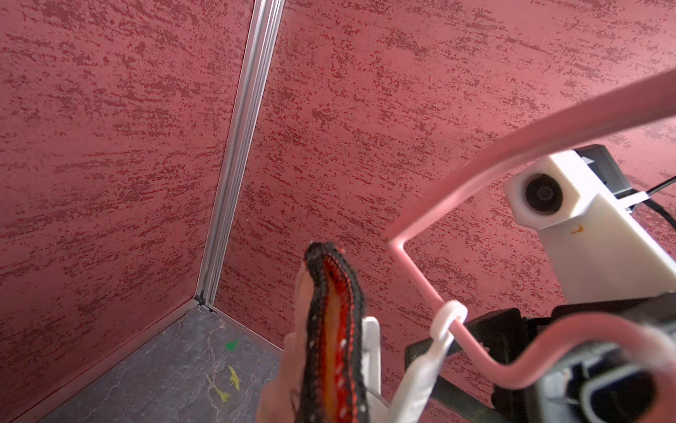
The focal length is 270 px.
In this picture, how far from the camera is the spot at (252,356)? 533 millimetres
Measure how much further back the spot at (415,58) is relative to the spot at (64,287). 107 millimetres
how far away is the spot at (64,287) from the spot at (252,356) 322 millimetres
From the camera, how far is the spot at (619,149)? 390 millimetres
Estimate how far from the lens the spot at (479,280) is. 476 millimetres
Give me the direct distance from the spot at (112,80) to the spot at (415,58). 402 millimetres
